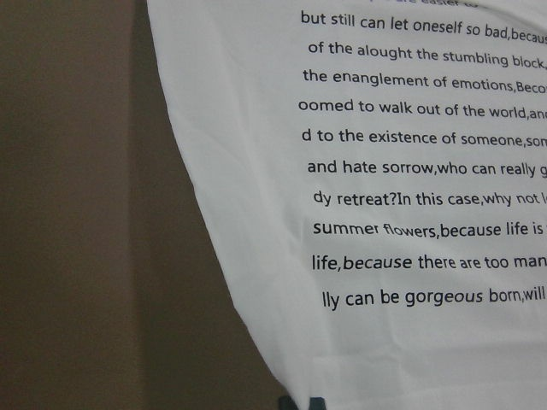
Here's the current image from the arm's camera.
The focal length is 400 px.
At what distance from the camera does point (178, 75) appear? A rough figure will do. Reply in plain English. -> It's roughly 0.26 m from the lens.
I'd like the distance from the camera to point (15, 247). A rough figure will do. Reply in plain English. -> Roughly 0.23 m.
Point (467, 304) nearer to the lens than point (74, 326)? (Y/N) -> N.
